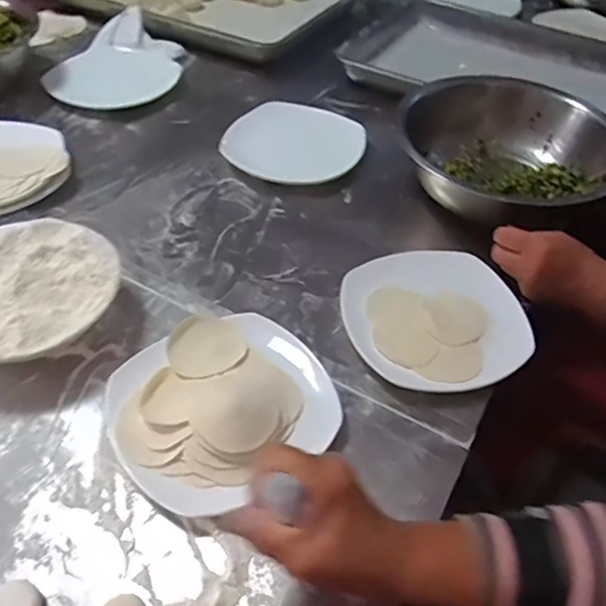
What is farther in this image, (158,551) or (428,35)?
(428,35)

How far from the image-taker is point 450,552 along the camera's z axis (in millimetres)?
334

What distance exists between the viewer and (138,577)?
0.40m

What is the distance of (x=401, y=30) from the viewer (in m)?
1.13

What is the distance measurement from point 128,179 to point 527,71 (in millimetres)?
791

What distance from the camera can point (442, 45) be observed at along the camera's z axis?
1.11 meters

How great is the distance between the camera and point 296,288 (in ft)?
1.97

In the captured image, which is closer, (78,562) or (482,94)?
(78,562)

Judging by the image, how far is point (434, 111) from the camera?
77.3 centimetres

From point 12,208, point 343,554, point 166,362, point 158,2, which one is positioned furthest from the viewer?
point 158,2

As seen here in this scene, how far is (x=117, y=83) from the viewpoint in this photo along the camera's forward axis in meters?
0.87

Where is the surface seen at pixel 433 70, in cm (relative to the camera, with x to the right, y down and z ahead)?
(27.7, -48.7, 115.3)

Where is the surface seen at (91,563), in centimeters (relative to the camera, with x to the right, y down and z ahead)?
(-15.1, 18.8, 40.2)

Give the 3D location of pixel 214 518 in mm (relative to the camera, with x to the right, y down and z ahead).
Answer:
(-65, 163, 416)

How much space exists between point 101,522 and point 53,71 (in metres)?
0.72

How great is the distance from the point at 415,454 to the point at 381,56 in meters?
0.98

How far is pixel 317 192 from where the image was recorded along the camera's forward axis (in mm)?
725

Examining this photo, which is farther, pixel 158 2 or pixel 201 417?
pixel 158 2

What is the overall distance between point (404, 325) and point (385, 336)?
0.074 feet

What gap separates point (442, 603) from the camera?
1.052 feet

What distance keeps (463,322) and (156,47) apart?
720 mm

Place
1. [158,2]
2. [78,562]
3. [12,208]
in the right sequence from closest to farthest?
[78,562], [12,208], [158,2]

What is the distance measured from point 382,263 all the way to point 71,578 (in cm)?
40.6
